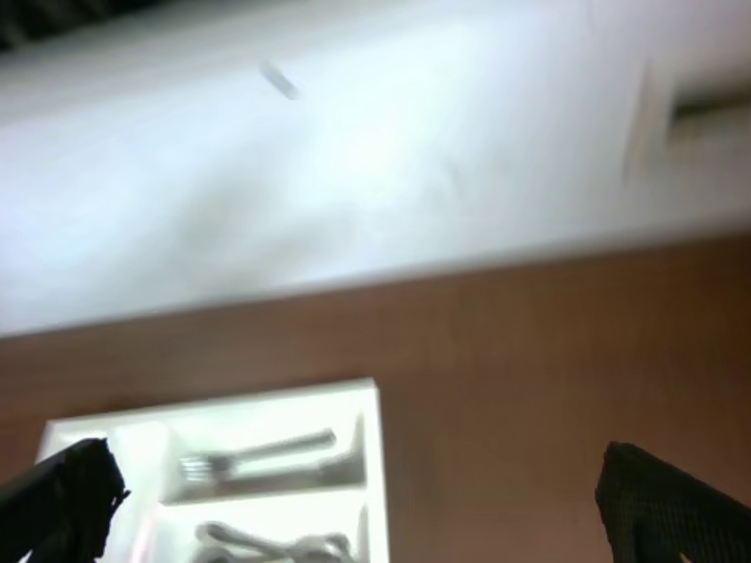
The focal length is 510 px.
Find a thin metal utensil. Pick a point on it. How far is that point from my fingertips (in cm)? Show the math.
Where the fingertips would meet: pixel (352, 466), depth: about 9.5 cm
Thin metal utensil: pixel (204, 466), depth: about 61.7 cm
Ahead = object depth - fingertip depth = 61.7 - 9.5 = 52.2 cm
Right of the fingertips: about -18.2 cm
Down from the fingertips: about 19.4 cm
Total distance = sqrt(ahead^2 + right^2 + down^2) = sqrt(52.2^2 + (-18.2)^2 + 19.4^2) = 58.6 cm
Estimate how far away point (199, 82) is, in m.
0.477
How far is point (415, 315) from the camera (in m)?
0.693
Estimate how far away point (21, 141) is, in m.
0.528
